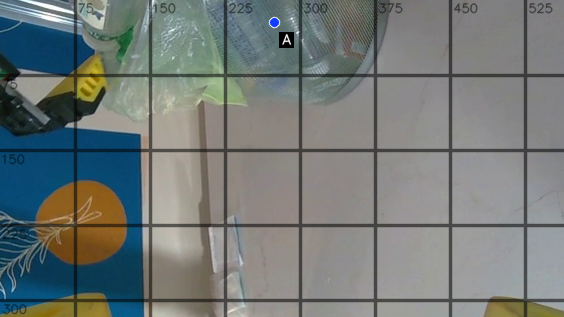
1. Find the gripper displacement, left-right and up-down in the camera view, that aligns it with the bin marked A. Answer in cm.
2.1 centimetres left and 2.9 centimetres up to line up with the bin marked A.
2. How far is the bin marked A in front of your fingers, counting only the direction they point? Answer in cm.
That'd be 35.1 centimetres.
